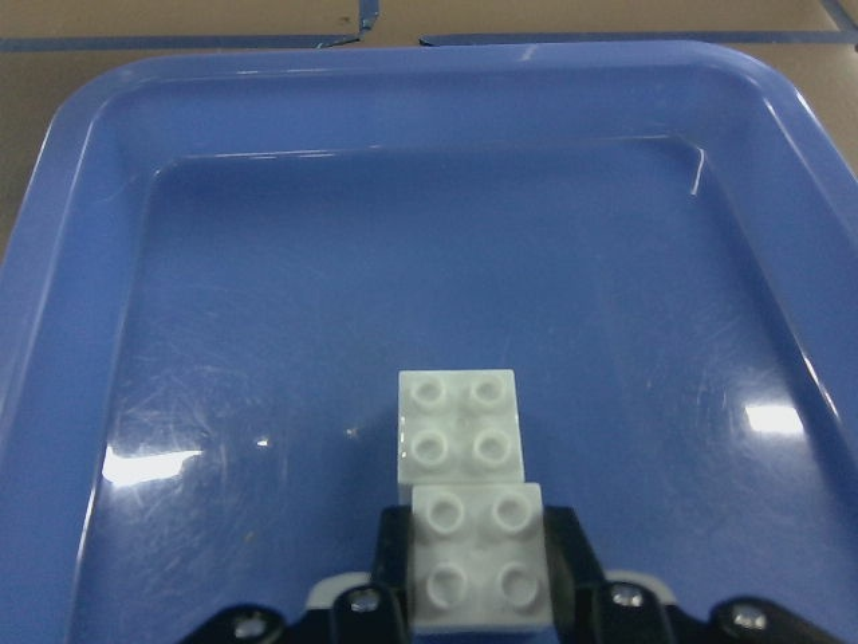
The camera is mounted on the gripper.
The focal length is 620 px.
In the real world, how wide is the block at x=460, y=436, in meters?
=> Somewhere near 0.031 m.
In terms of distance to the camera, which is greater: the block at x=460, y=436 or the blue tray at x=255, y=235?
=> The blue tray lies farther out.
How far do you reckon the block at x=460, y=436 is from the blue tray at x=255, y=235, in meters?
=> It comes to 0.112 m.
